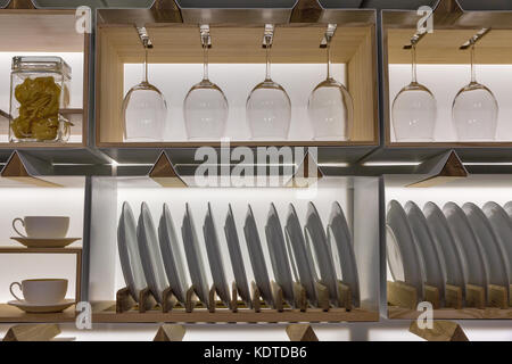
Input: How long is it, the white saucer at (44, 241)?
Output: 15 centimetres
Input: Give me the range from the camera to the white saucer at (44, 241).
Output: 170 centimetres
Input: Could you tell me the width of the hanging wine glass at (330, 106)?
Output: 10 centimetres
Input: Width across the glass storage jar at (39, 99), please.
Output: 13 centimetres
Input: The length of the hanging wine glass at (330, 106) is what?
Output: 22 centimetres
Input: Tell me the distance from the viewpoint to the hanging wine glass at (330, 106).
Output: 170 centimetres
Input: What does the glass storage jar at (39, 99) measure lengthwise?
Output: 18 centimetres
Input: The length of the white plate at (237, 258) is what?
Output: 22 centimetres
